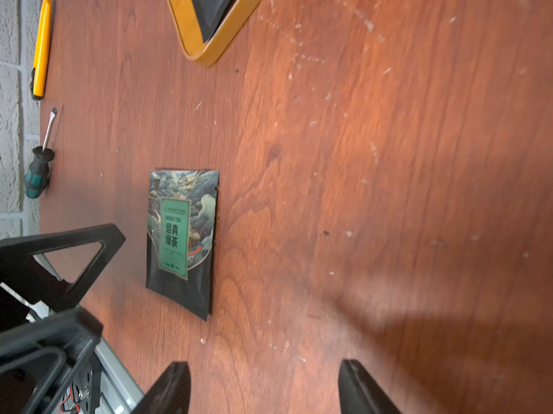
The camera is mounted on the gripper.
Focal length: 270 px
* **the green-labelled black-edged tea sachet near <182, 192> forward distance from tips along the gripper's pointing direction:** 113 millimeters
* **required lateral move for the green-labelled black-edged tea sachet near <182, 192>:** left
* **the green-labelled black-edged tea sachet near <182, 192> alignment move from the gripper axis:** 58 millimeters to the left and 22 millimeters up
